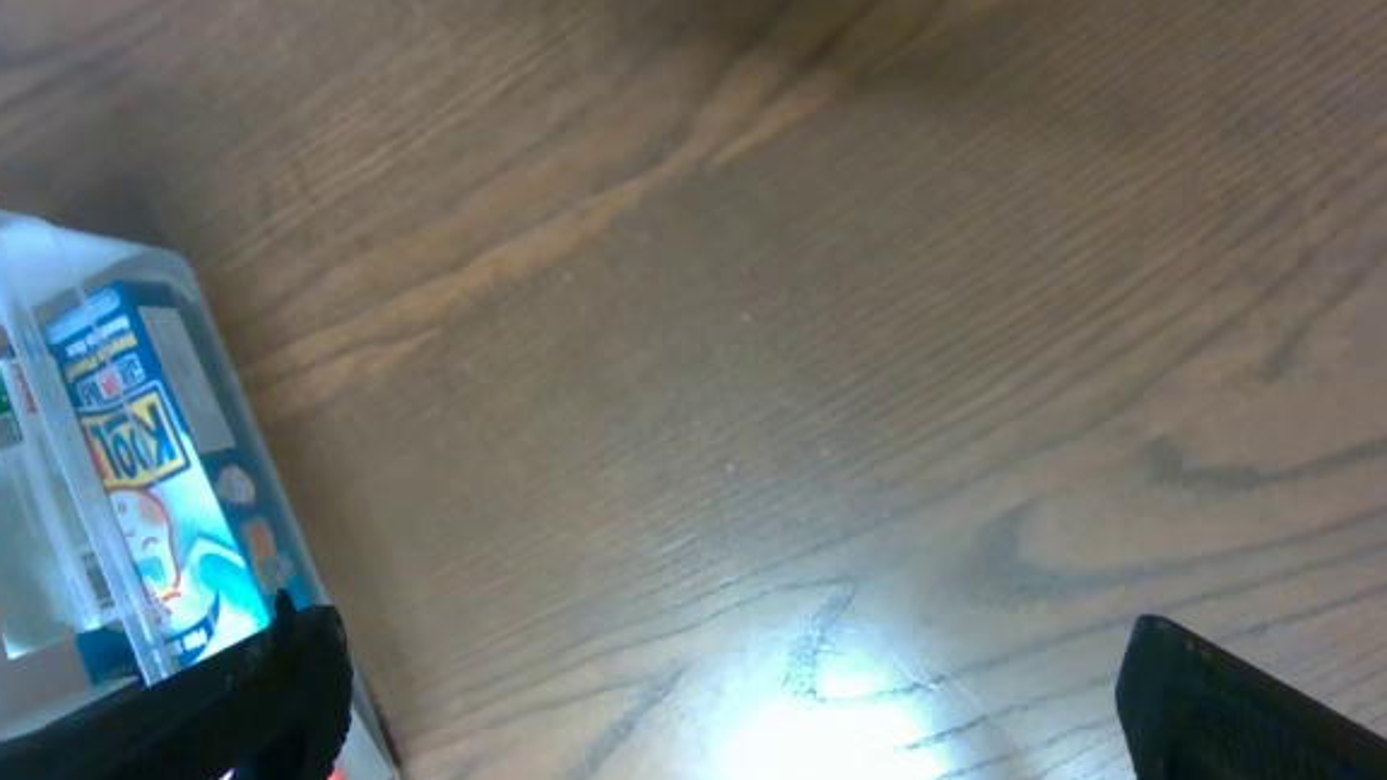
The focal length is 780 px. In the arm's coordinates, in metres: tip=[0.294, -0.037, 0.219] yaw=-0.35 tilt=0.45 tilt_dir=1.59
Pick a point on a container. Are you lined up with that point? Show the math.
Container: pixel (138, 550)
Going straight down, the gripper lands at: (830, 471)
Error right in the image ≈ -0.299 m
Error up in the image ≈ -0.040 m
Image right, in the arm's axes = (cos(yaw), sin(yaw)) = (cos(-0.35), sin(-0.35)) = (0.939, -0.343)
Image up, in the arm's axes = (-sin(yaw), cos(yaw)) = (0.343, 0.939)
Move = error right · image right + error up · image up = -0.299 · (0.939, -0.343) + (-0.040) · (0.343, 0.939) = (-0.294, 0.065) m
Target = tip + move = (0.294, -0.037) + (-0.294, 0.065) = (0.000, 0.028) m
Distance to move = √((-0.294)² + 0.065²) = 0.301 m
Lined up (within 0.02 m)? 0.301 ≥ 0.02, so no
